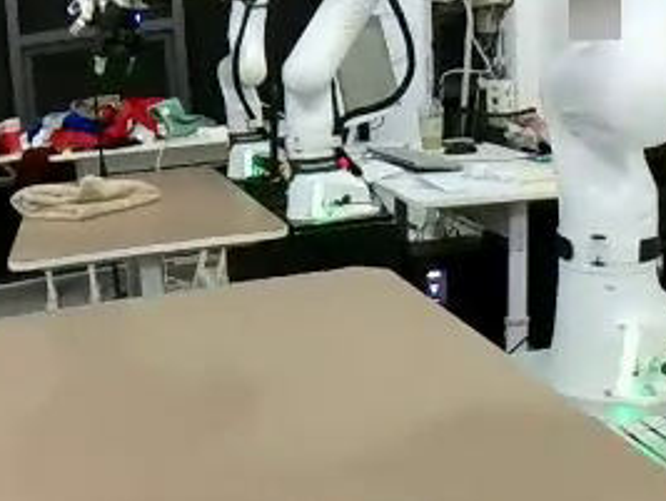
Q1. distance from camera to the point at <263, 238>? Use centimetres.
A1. 190.4 cm

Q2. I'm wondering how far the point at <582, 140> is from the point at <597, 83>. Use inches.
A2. 3.5 in

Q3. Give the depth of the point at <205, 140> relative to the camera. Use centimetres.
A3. 397.4 cm

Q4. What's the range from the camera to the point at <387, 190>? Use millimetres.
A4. 2170 mm

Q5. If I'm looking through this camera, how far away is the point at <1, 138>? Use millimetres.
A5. 4353 mm

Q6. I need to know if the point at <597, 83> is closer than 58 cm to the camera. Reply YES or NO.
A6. NO

